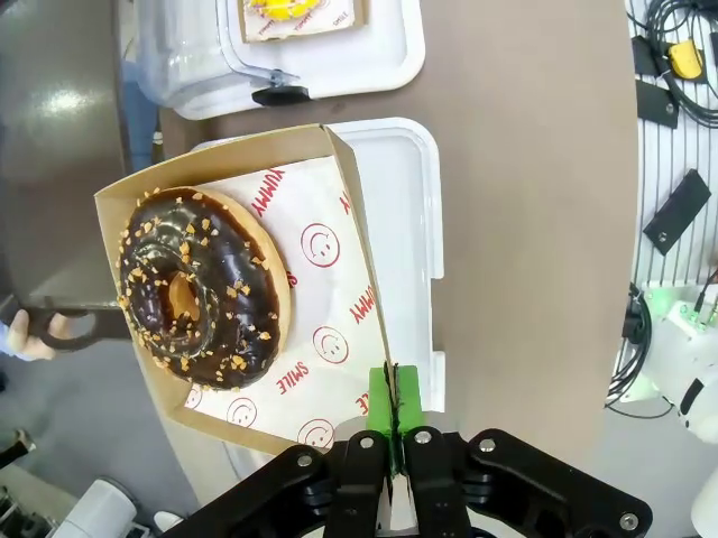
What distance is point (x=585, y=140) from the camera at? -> 39.8 centimetres
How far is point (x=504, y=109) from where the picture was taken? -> 40.3 centimetres
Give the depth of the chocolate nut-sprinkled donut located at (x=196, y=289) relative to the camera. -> 15.2 centimetres
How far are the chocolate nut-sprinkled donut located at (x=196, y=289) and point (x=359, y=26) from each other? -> 36.4 centimetres
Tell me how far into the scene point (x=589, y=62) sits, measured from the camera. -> 36.4 centimetres
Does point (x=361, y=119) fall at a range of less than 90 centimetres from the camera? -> yes
